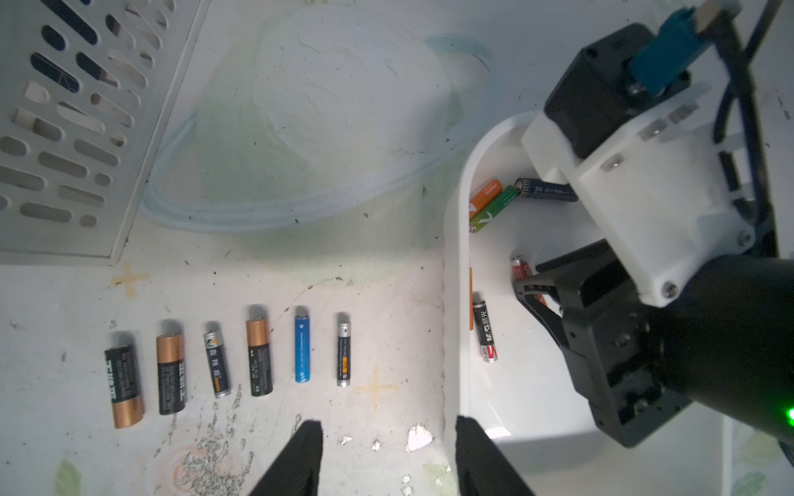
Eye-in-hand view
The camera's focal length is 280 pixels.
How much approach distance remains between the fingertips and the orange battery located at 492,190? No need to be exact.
142 millimetres
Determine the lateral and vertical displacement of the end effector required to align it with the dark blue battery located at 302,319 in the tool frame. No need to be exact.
Left 61 millimetres; down 34 millimetres
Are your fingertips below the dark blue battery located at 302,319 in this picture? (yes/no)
Yes
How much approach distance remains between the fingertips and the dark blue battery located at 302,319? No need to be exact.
92 millimetres
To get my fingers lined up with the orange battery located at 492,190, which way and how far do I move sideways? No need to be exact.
Right 75 millimetres
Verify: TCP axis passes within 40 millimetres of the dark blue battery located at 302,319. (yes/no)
No
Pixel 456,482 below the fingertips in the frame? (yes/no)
Yes
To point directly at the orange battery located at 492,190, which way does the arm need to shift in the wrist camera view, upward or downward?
Up
